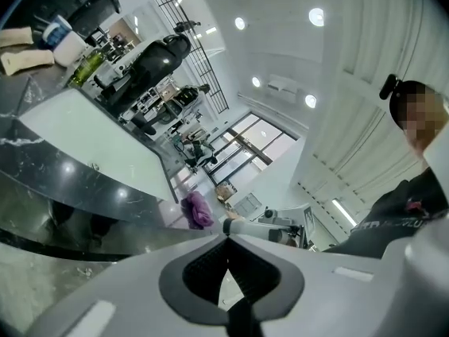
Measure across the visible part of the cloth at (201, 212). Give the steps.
Physical size ≈ 13.9 cm
Opposite edges: (194, 191), (206, 226)
Size in pixels = √((206 − 194)² + (226 − 191)²) = 37 px
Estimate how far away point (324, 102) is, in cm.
122.4
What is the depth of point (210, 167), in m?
5.90
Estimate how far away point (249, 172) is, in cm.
515.1
